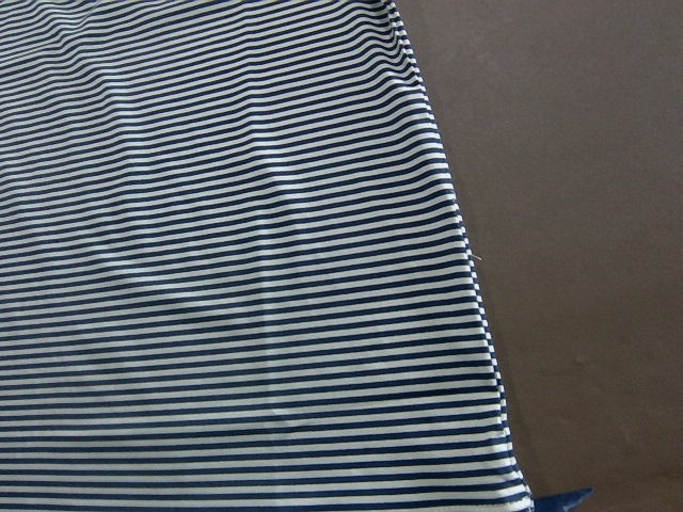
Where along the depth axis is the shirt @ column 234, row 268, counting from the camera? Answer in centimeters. About 29.0 cm.
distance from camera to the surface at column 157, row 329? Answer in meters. About 0.291 m.
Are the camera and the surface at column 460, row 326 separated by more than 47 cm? No
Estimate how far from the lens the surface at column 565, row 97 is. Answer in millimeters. 269 mm, roughly.
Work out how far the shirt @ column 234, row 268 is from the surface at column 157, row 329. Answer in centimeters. Somewhere around 5.8 cm.
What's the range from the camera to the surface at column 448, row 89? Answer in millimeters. About 288 mm from the camera.
